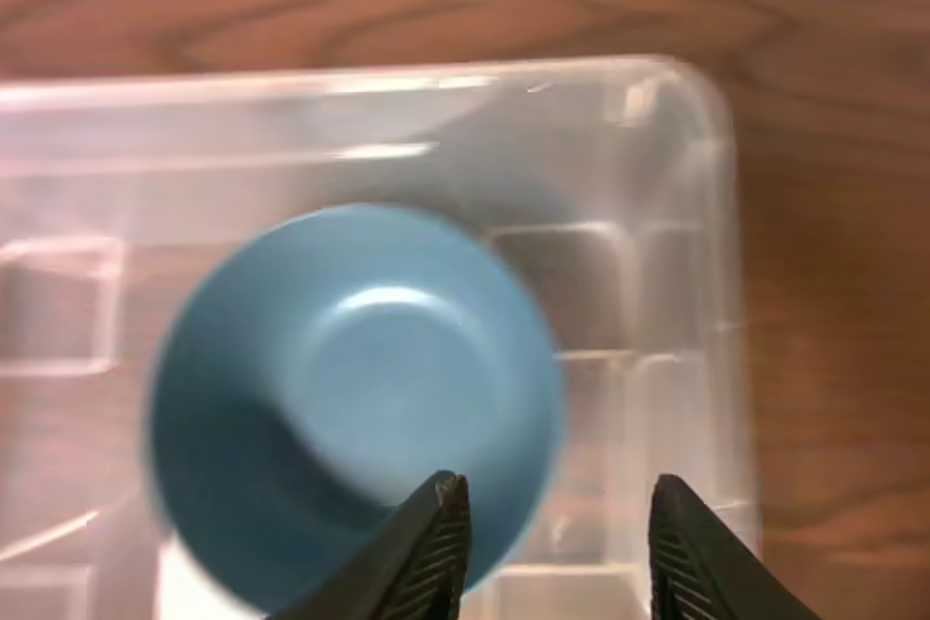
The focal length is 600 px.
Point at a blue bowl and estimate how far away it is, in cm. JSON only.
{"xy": [359, 372], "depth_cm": 30.6}
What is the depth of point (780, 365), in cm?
30.2
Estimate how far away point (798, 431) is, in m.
0.297
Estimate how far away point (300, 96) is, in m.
0.197
